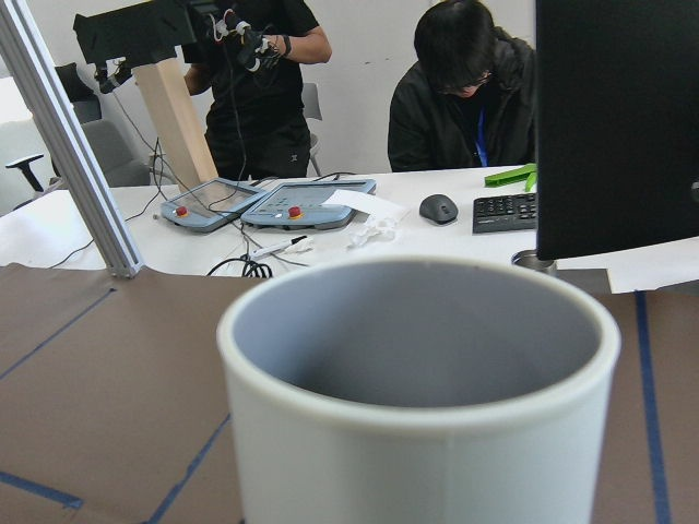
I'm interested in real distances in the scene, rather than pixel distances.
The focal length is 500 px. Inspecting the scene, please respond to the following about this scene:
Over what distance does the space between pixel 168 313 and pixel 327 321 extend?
27.15 inches

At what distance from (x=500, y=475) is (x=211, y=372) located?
0.58m

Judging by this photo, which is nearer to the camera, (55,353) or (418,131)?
(55,353)

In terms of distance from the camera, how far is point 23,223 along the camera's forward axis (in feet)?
5.54

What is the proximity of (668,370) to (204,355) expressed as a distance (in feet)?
1.73

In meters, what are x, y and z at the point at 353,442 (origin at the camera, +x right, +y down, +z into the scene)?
(0.000, 0.031, 0.085)

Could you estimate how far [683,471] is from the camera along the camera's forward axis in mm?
395

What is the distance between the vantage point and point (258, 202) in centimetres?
131.8

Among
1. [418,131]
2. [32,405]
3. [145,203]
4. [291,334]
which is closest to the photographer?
[291,334]

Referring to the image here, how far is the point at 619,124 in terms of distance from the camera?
537mm

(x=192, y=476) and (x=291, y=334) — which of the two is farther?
(x=192, y=476)

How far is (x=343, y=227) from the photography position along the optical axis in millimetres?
1144

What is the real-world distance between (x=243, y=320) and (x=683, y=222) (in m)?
0.64

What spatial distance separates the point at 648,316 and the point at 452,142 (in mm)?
947

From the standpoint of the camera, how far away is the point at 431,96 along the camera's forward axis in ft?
4.54

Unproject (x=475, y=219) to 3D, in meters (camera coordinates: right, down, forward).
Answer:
(0.253, -0.082, 1.024)

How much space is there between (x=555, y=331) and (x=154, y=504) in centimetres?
46.3

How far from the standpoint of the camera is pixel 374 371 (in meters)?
0.15

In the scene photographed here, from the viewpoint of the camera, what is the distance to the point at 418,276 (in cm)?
14.4

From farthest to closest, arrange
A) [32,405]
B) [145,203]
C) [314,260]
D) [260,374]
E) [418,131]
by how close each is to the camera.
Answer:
1. [145,203]
2. [418,131]
3. [314,260]
4. [32,405]
5. [260,374]

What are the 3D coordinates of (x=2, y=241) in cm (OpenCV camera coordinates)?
(-108.0, -5.8, 156.1)

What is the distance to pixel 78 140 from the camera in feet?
2.53

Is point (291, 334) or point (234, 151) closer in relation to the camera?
point (291, 334)
